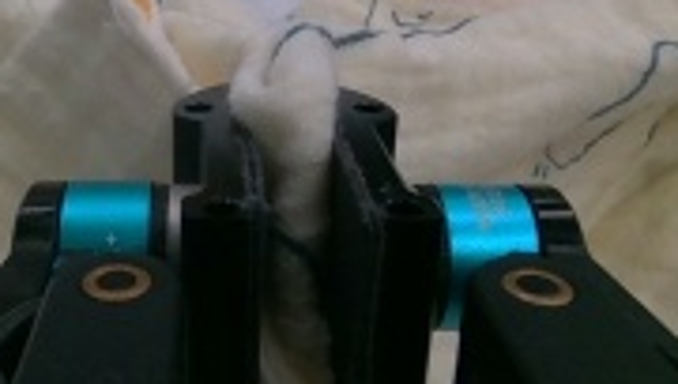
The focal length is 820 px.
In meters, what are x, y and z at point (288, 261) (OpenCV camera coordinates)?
(-0.006, 0.008, 0.096)

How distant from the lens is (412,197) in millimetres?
83

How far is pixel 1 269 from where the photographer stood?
78mm

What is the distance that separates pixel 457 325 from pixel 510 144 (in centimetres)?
7.0

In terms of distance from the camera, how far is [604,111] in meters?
0.16

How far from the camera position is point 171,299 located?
69 mm

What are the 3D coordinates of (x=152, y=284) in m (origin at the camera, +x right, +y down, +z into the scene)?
(-0.016, 0.008, 0.070)

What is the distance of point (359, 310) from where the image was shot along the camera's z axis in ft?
0.28

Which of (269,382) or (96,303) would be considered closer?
(96,303)

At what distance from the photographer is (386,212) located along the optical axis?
81 millimetres

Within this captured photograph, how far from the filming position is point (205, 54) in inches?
4.88

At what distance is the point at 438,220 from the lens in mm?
80

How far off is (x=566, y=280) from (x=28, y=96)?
0.08 m

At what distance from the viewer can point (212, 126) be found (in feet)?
0.31

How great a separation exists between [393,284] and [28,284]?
35 mm

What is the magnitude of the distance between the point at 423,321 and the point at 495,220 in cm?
1.3

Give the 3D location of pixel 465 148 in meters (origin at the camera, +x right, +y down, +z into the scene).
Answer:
(0.021, -0.008, 0.145)

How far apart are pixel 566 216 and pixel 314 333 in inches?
1.18

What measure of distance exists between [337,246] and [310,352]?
0.043ft

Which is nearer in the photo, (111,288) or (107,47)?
(111,288)

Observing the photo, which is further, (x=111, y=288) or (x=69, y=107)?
(x=69, y=107)
